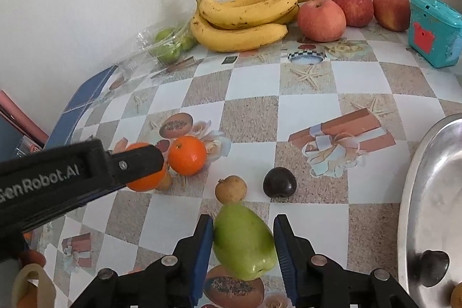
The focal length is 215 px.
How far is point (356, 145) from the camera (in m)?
0.18
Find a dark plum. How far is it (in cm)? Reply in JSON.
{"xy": [279, 183], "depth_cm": 16.6}
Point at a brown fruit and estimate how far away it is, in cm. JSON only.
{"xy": [231, 190], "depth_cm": 17.3}
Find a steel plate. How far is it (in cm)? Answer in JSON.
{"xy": [417, 170], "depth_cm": 11.8}
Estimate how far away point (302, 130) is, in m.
0.20
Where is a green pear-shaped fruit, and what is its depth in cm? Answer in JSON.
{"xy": [244, 241], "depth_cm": 11.0}
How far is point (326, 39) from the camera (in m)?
0.25
